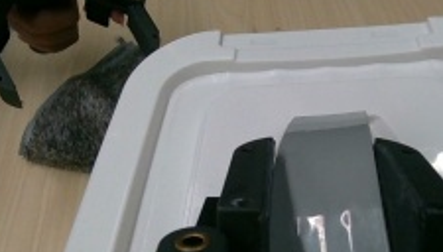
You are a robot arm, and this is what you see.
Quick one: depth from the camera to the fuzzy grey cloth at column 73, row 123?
34 cm
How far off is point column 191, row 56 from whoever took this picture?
18 cm
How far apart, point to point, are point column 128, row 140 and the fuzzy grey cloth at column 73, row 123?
20 cm
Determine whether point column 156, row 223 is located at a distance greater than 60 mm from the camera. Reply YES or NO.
YES
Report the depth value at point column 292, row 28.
44 cm
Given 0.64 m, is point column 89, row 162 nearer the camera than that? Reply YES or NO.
YES
